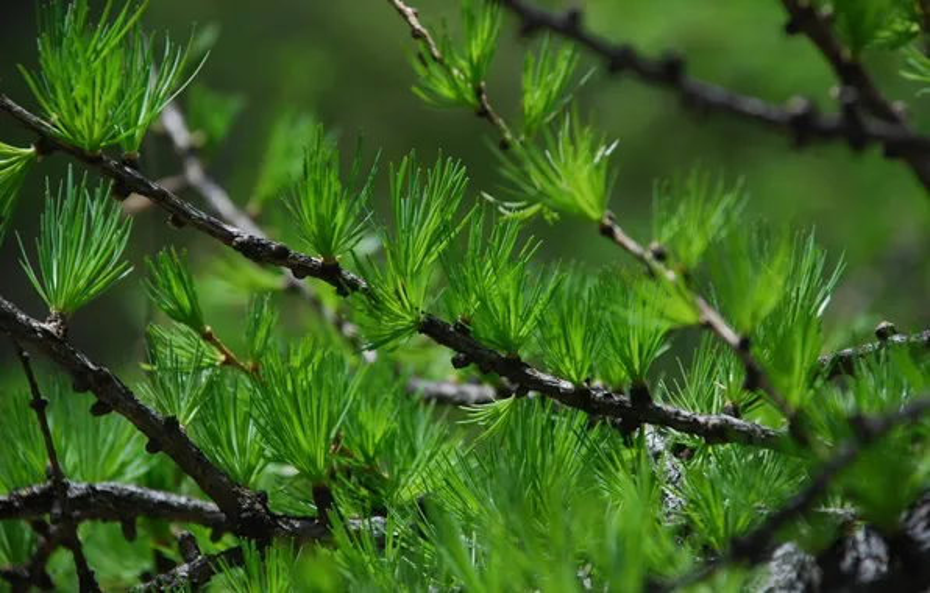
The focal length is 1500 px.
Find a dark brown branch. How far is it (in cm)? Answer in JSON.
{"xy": [598, 394], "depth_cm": 32.1}
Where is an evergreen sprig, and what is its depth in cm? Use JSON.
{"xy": [78, 245], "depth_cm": 32.4}
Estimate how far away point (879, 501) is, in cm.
26.1
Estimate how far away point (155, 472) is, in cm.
39.3
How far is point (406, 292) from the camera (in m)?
0.32
